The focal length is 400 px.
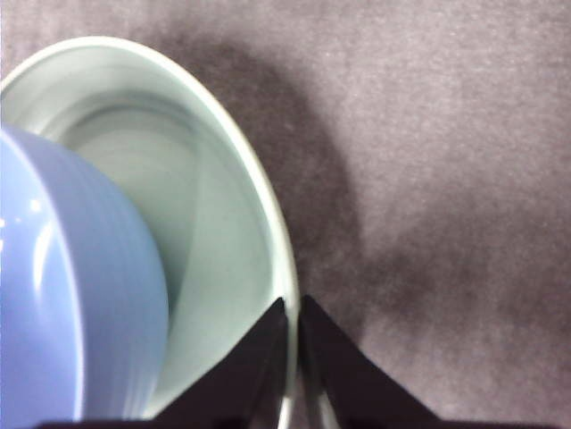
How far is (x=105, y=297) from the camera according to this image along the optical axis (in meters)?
0.109

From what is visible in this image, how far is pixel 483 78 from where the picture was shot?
11.7 cm

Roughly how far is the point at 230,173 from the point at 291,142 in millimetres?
25

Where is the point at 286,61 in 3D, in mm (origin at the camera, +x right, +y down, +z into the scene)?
(-2, -56, 148)

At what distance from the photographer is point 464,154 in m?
0.118

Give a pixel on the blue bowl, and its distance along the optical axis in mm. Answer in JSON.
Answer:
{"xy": [62, 296], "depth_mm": 164}

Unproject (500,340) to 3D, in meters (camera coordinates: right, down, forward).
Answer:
(0.057, 0.035, 0.111)

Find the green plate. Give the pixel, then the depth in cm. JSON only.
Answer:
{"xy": [224, 232], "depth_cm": 14.7}

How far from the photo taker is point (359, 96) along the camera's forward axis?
134 millimetres

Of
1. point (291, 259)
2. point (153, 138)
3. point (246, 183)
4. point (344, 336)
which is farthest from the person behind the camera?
point (153, 138)

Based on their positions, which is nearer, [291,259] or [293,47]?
[291,259]

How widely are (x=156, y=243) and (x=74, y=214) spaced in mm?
54

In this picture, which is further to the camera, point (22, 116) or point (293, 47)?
point (22, 116)

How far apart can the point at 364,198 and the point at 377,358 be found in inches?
2.00

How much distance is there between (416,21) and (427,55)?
0.040 ft

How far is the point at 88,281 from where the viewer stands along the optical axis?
0.346 ft

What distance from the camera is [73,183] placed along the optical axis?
0.115 metres

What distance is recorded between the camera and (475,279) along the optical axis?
0.115 meters

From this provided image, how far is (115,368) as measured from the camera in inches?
4.35
